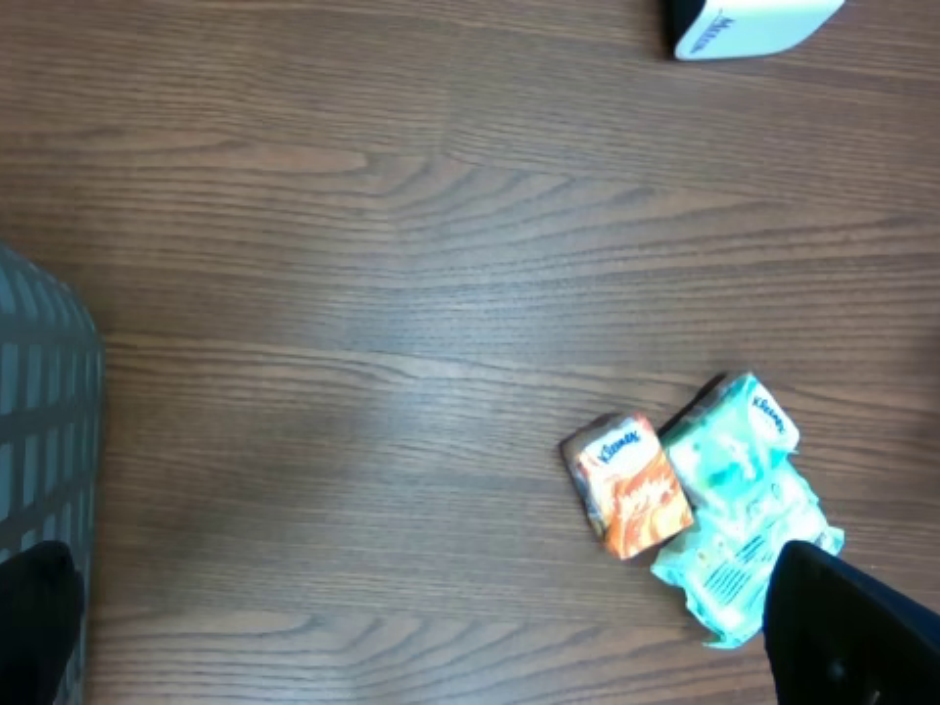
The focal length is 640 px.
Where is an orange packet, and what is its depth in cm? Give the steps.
Position in the image: (615, 459)
Edges: (587, 502), (669, 461)
Span in pixels = sqrt((669 - 587)^2 + (502 - 461)^2) = 92 px
True span: about 5.5 cm
Distance = focal length * true span / span in pixels = 640 * 5.5 / 92 = 38.3 cm
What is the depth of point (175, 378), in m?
0.383
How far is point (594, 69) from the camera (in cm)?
40.9
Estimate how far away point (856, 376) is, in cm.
42.2
